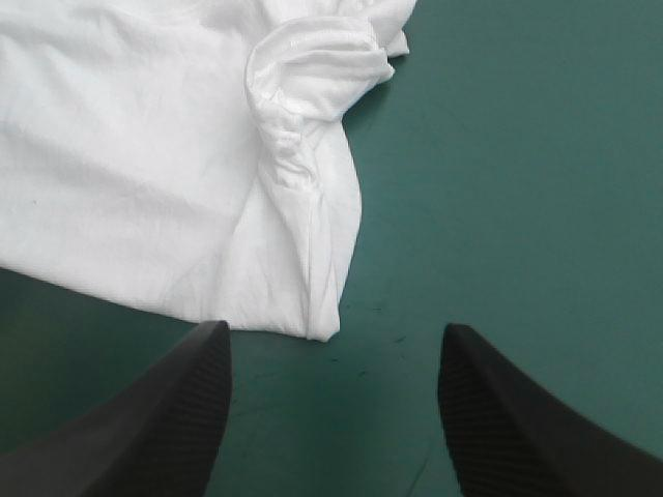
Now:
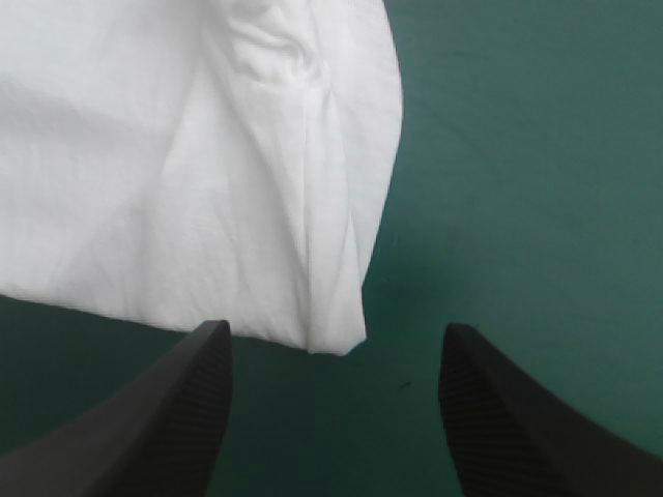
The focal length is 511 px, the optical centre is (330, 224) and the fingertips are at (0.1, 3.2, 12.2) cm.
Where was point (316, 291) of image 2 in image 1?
[313, 297]
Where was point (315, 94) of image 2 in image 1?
[316, 195]
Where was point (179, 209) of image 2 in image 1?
[237, 258]
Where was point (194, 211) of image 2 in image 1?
[245, 259]
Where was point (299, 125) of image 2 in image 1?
[307, 210]
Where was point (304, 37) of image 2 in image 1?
[311, 168]
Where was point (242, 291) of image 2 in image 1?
[271, 303]
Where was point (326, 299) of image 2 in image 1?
[318, 303]
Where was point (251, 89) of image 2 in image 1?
[283, 192]
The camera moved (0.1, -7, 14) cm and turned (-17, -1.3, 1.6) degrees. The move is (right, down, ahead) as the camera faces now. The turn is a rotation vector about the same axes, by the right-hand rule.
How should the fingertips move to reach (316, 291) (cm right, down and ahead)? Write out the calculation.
In image 1: (313, 297)
Lens distortion: small
With the camera's turn undone = (313, 297) rotated by (17, 1.3, -1.6) degrees = (325, 145)
Disparity in y = 145 − 291 = -146 px
Pixels from centre = 145 − 224 = -79 px
Depth = (focal length × move down − pixels from centre × move ahead) / disparity = (511 × (-7) − (-79) × 14) / (-146) = (-3577 − (-1106)) / (-146) = -2471 / (-146) = 16.9 cm
Right of the camera = (x − centre x) × depth / focal length = (316 − 330) × 16.9 / 511 = -0.5 cm
Down from the camera = (y − centre y) × depth / focal length = (291 − 224) × 16.9 / 511 = 2.2 cm
From the fingertips = (right, down, depth) − fingertips = (-0.5, 2.2, 16.9) − (0.1, 3.2, 12.2) = (-0.6, -1.0, 4.7) cm
Would closing now pinch that exact spot? no
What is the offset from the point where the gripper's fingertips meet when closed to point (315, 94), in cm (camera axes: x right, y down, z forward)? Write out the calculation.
In image 1: (316, 195)
Lens distortion: small
With the camera's turn undone = (316, 195) rotated by (17, 1.3, -1.6) degrees = (324, 36)
Disparity in y = 36 − 94 = -58 px
Pixels from centre = 36 − 224 = -188 px
Depth = (focal length × move down − pixels from centre × move ahead) / disparity = (511 × (-7) − (-188) × 14) / (-58) = (-3577 − (-2632)) / (-58) = -945 / (-58) = 16.3 cm
Right of the camera = (x − centre x) × depth / focal length = (315 − 330) × 16.3 / 511 = -0.5 cm
Down from the camera = (y − centre y) × depth / focal length = (94 − 224) × 16.3 / 511 = -4.1 cm
From the fingertips = (right, down, depth) − fingertips = (-0.5, -4.1, 16.3) − (0.1, 3.2, 12.2) = (-0.6, -7.3, 4.1) cm
Would closing now pinch that exact spot? no
